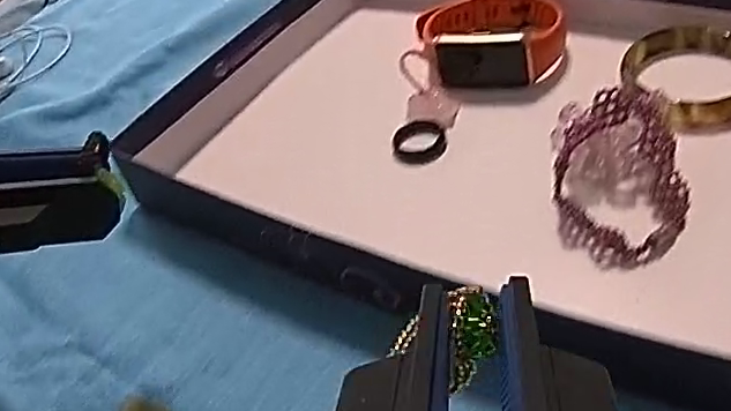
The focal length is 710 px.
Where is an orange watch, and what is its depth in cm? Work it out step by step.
Location: (499, 38)
Endpoints: (421, 42), (565, 36)
Apparent span = √((565 - 421)² + (42 - 36)²) = 144 px
Actual span ≈ 6.3 cm
Distance from the camera = focal length · actual span / apparent span = 710 · 6.3 / 144 = 31.1 cm
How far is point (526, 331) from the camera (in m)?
0.104
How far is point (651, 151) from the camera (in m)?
0.240
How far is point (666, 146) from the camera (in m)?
0.240
